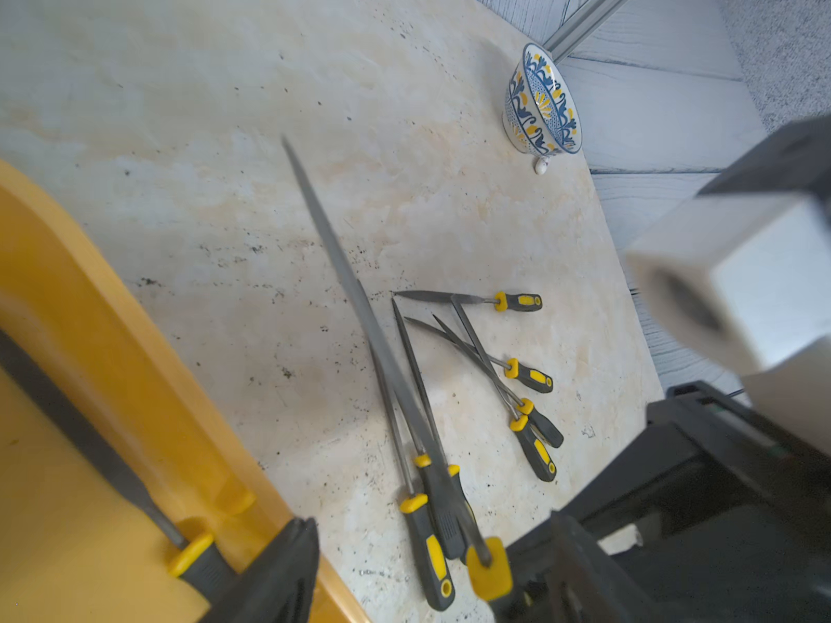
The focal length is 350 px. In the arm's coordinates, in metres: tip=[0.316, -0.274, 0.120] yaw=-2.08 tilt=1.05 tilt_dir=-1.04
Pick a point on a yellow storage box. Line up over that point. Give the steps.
Yellow storage box: at (18, 258)
Spot straight below the gripper: (275, 497)
Gap right in the picture: about -0.103 m
Gap up in the picture: about 0.069 m
Picture right, in the arm's axes = (cos(yaw), sin(yaw)) = (cos(-2.08), sin(-2.08)) = (-0.487, -0.873)
Picture up, in the arm's axes = (-sin(yaw), cos(yaw)) = (0.873, -0.487)
Move = gap right * picture right + gap up * picture up = -0.103 * (-0.487, -0.873) + 0.069 * (0.873, -0.487) = (0.110, 0.056) m
Goal = tip + move = (0.316, -0.274) + (0.110, 0.056) = (0.426, -0.218) m
Length of the move = sqrt(0.110^2 + 0.056^2) = 0.123 m
Lined up before moving (within 0.02 m)? 0.123 >= 0.02, so no
